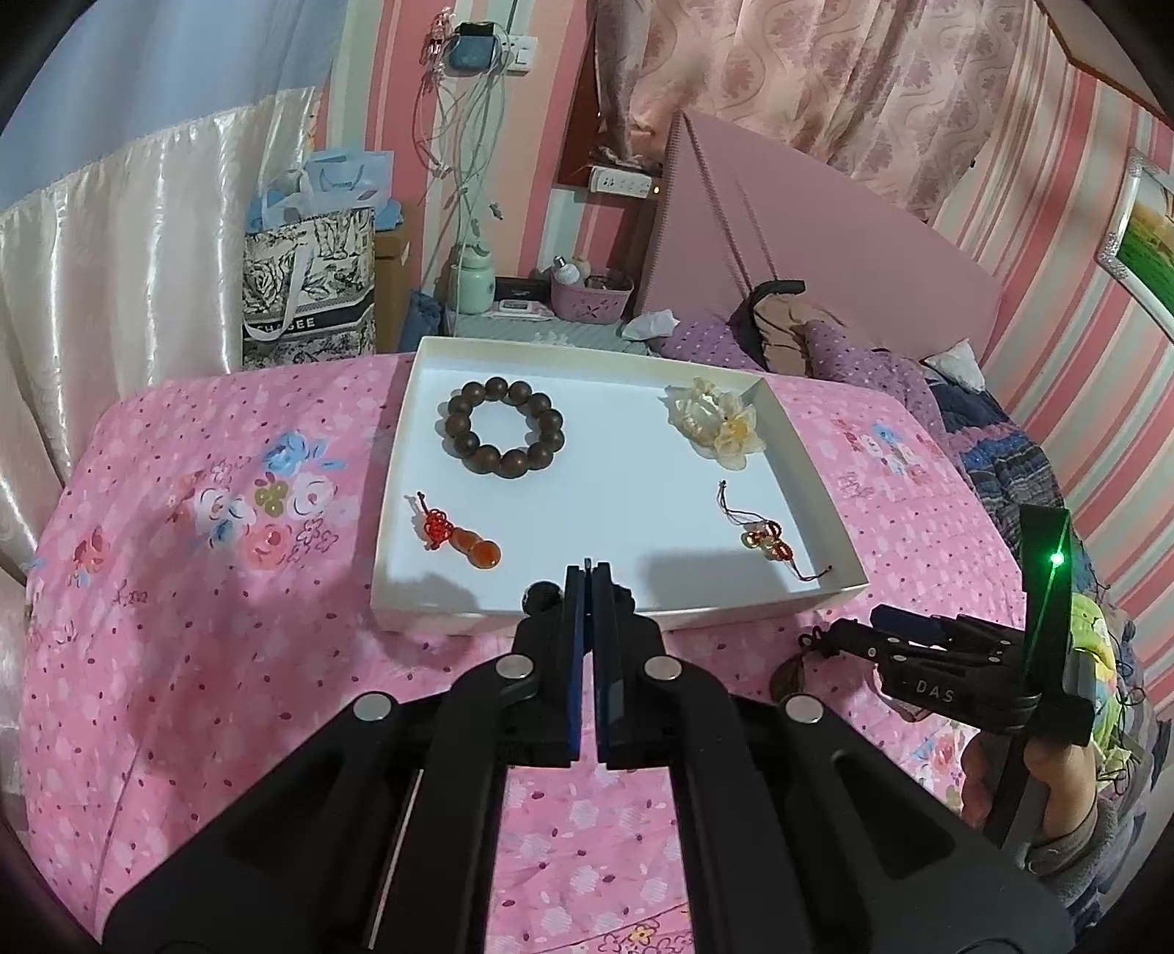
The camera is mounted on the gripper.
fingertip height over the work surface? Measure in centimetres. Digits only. 12.7
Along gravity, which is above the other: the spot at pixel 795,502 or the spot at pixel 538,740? spot at pixel 538,740
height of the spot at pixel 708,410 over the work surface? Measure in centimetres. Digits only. 1.5
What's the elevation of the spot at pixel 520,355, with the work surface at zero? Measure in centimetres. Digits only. 1.7
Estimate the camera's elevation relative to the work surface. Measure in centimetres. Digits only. 24.5
